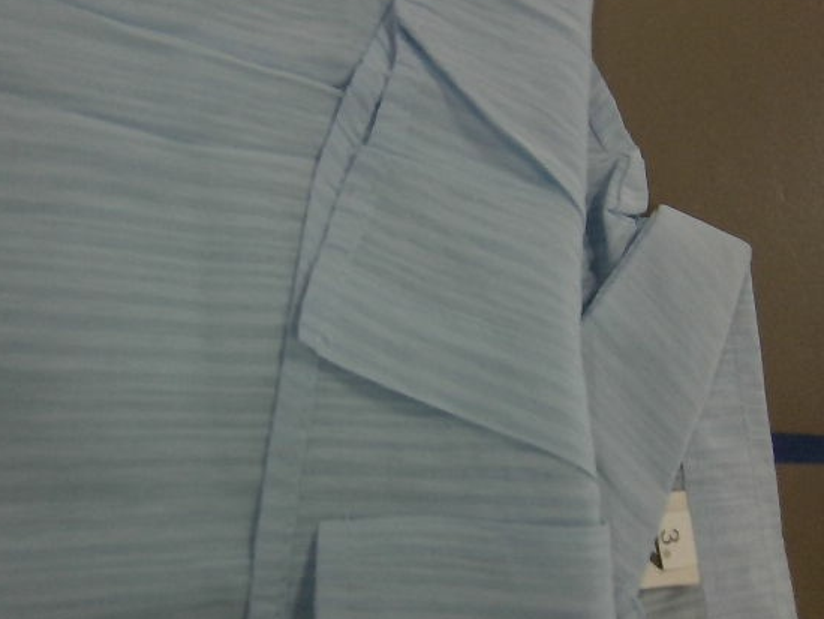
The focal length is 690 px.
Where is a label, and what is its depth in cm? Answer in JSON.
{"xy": [671, 567], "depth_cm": 19.3}
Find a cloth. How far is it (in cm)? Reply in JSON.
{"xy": [292, 351], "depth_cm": 16.3}
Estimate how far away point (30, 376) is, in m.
0.141
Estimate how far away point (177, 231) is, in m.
0.159
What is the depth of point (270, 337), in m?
0.162
